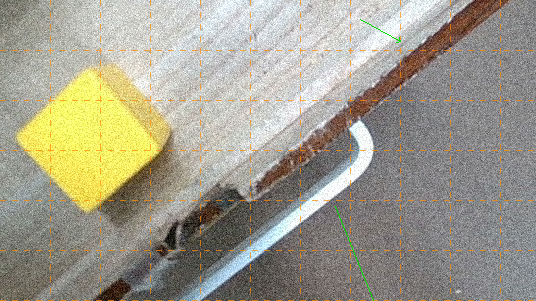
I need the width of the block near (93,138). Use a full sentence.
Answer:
The width of the block near (93,138) is 61 mm.
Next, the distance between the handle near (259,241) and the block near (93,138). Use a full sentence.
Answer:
The Euclidean distance from the handle near (259,241) to the block near (93,138) measures 99 mm.
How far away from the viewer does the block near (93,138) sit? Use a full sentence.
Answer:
The distance from the camera to the block near (93,138) is 237 mm.
